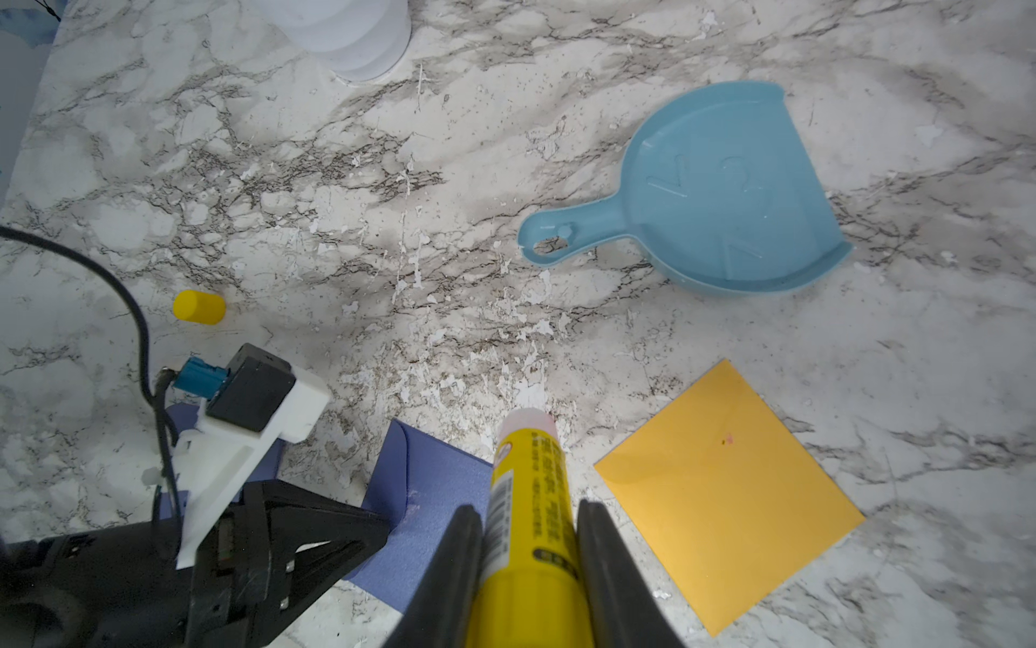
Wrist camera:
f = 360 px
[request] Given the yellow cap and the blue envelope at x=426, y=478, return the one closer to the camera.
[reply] the blue envelope
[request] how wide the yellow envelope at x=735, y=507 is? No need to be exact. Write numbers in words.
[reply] eleven centimetres
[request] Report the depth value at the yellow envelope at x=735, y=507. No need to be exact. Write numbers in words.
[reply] twenty-two centimetres
